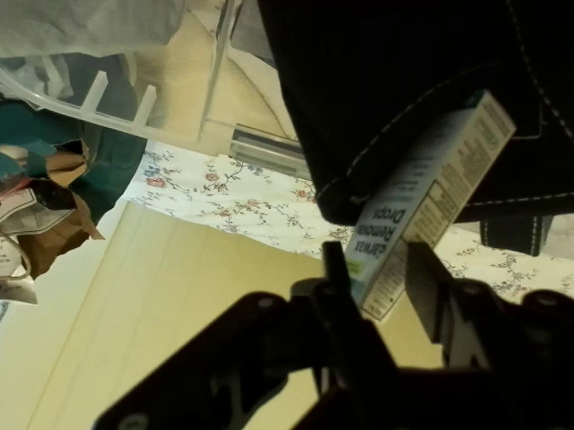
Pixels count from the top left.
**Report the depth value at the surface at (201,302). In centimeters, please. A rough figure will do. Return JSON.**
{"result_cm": 100}

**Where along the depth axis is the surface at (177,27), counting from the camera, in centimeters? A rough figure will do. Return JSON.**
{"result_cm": 35}

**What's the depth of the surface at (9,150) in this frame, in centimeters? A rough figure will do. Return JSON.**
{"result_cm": 33}

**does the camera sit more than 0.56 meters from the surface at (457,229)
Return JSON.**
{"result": true}

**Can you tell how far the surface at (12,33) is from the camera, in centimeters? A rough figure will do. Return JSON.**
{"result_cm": 24}

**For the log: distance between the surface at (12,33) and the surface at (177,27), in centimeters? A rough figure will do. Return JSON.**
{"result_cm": 13}

